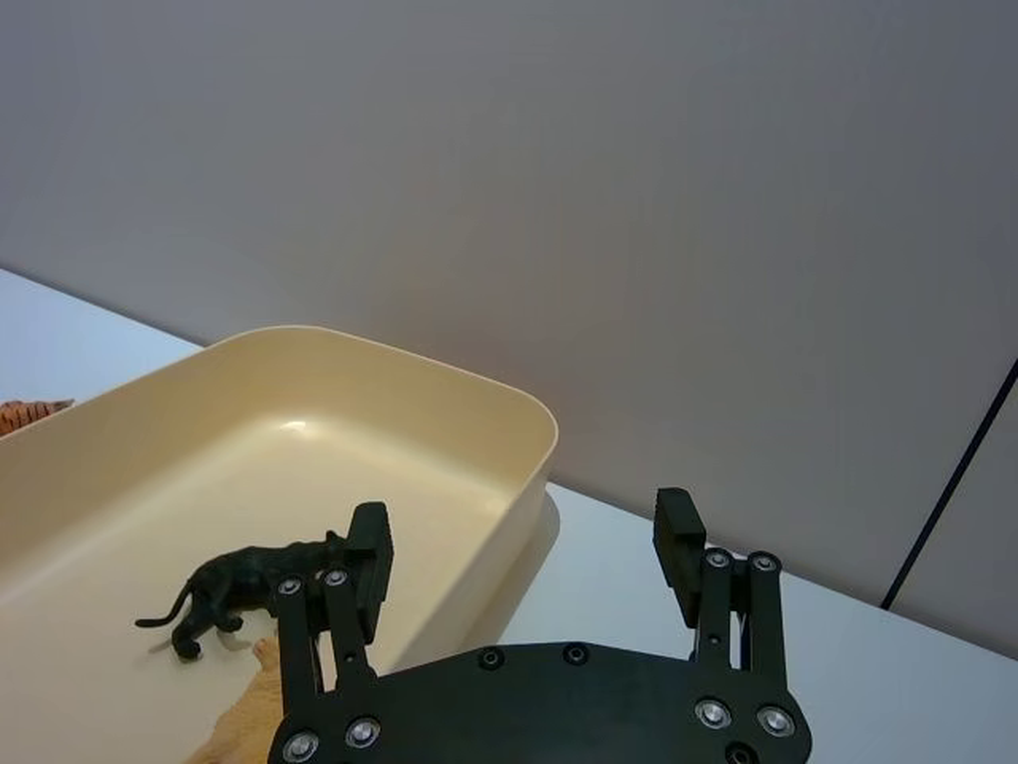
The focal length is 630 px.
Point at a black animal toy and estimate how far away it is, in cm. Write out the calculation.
Pixel: (239, 580)
Edges: (223, 556), (256, 607)
Span in pixels = √((256 - 223)² + (607 - 556)²) = 61 px
Real span ≈ 3.3 cm
Distance = focal length · real span / span in pixels = 630 · 3.3 / 61 = 34.1 cm
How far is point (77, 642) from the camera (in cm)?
31.6
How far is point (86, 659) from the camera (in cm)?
30.9
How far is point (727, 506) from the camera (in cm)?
42.0
